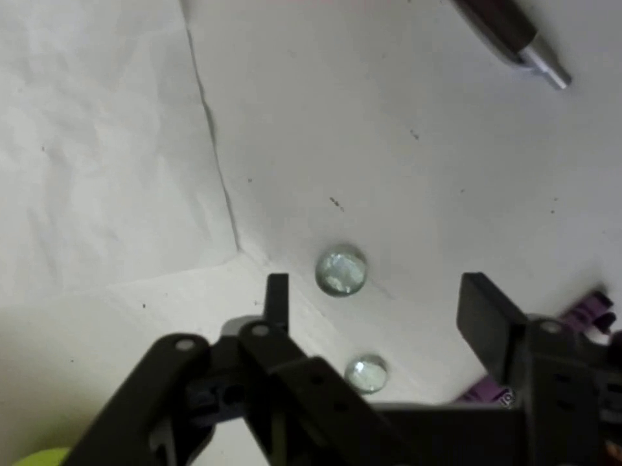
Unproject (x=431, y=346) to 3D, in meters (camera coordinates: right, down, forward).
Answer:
(0.053, 0.050, 0.213)

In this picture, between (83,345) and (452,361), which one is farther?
(452,361)

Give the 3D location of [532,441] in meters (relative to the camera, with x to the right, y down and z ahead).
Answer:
(0.035, 0.034, 0.078)

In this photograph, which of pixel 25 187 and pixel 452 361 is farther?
pixel 452 361

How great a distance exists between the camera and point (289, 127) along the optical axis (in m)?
0.171

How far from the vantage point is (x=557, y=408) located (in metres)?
0.088

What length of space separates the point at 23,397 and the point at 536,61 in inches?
9.48

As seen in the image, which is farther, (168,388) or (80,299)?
(80,299)

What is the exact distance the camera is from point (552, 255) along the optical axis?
20.2 centimetres

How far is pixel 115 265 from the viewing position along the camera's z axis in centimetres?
18.2

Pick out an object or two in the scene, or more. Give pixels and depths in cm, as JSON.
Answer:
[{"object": "purple crayon", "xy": [586, 310], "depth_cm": 20.8}, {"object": "larger-looking bead", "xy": [341, 270], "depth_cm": 19.4}, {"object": "pen", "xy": [511, 32], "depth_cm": 16.0}]

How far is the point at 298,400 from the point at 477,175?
12.9cm

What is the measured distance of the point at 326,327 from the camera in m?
0.203

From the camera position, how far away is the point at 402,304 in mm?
203

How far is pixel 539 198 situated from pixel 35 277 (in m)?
0.199

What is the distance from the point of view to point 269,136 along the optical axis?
17.1 cm

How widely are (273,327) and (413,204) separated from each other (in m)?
0.088

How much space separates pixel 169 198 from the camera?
17.4 centimetres
